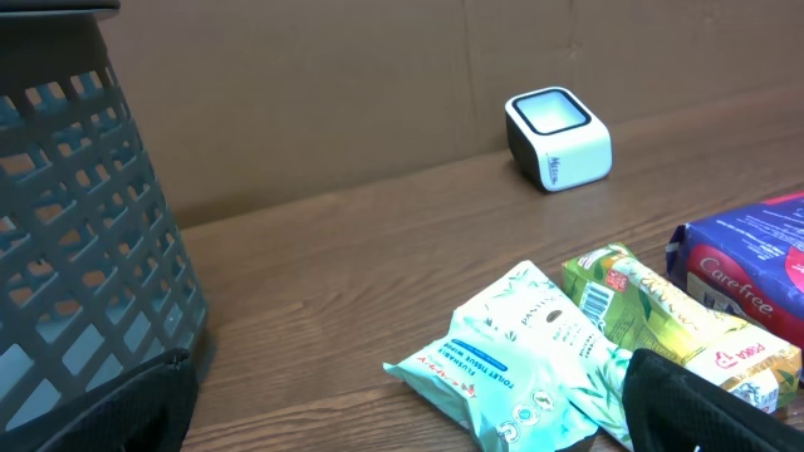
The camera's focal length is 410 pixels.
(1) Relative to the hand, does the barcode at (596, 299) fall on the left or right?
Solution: Easy: right.
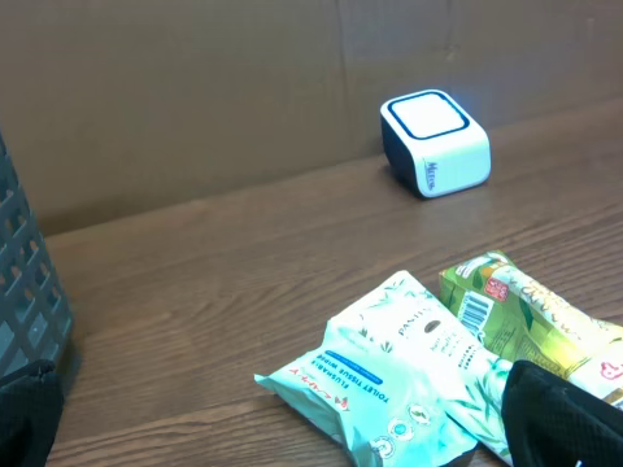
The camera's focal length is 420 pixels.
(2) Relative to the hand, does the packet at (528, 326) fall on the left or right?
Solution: Easy: right.
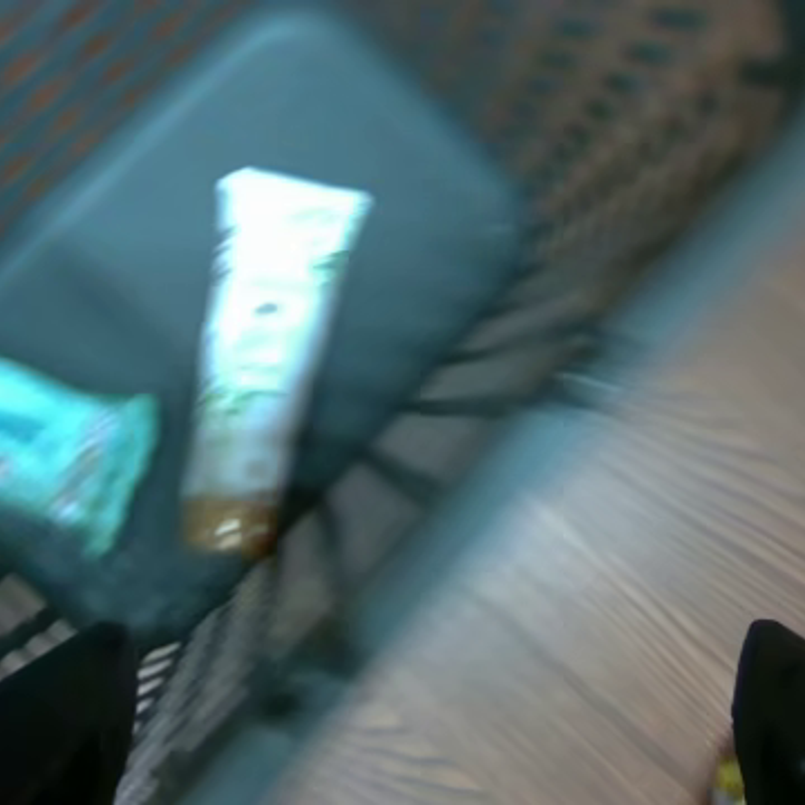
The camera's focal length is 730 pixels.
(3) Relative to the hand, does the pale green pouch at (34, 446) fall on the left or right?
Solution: Easy: left.
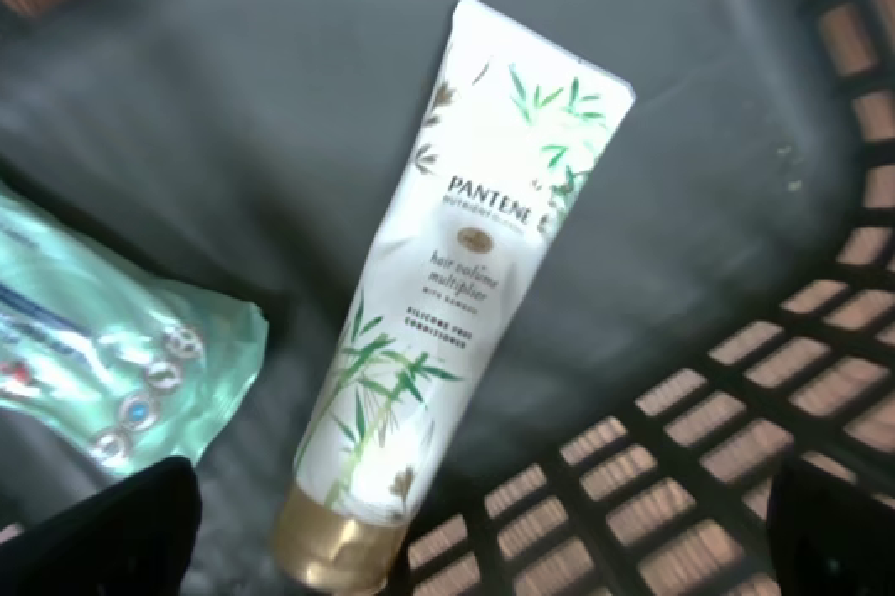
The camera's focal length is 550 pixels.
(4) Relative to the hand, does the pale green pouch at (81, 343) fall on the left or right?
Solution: Easy: left.
